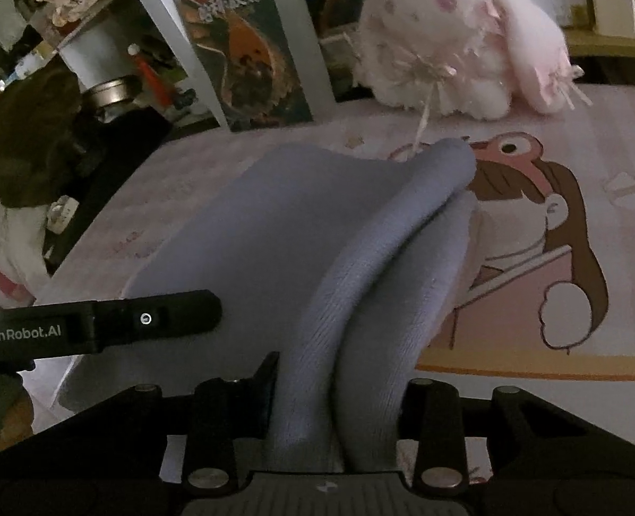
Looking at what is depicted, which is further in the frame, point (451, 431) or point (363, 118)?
point (363, 118)

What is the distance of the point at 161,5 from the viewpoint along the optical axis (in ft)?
1.462

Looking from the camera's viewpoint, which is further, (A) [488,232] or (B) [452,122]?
(B) [452,122]

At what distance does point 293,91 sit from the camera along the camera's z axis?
1.458 ft

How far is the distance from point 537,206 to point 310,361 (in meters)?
0.228

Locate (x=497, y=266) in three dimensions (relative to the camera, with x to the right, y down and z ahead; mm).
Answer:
(114, 5, 235)

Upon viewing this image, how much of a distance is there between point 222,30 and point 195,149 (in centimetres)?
20.1

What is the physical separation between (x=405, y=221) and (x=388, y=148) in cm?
27.5

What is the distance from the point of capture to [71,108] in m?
0.608

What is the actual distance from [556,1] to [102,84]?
2.577ft

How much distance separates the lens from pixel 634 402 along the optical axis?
0.467ft

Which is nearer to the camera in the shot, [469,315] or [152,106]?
[469,315]

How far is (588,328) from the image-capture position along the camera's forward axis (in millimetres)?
181

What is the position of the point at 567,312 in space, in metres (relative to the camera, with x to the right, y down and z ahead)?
(0.143, 0.030, 0.193)

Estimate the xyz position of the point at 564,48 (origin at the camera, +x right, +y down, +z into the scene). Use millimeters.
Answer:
(225, -195, 276)

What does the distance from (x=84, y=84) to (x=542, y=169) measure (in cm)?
91.0

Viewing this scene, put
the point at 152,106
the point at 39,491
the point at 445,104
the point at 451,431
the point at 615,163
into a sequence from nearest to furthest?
the point at 39,491 < the point at 451,431 < the point at 615,163 < the point at 445,104 < the point at 152,106

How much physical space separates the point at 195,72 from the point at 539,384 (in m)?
0.577

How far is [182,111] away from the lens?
2.404 ft

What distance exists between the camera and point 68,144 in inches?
23.09

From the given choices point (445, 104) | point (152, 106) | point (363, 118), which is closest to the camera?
point (445, 104)

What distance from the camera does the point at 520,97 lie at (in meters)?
0.340

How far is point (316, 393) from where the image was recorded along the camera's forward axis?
0.327 ft
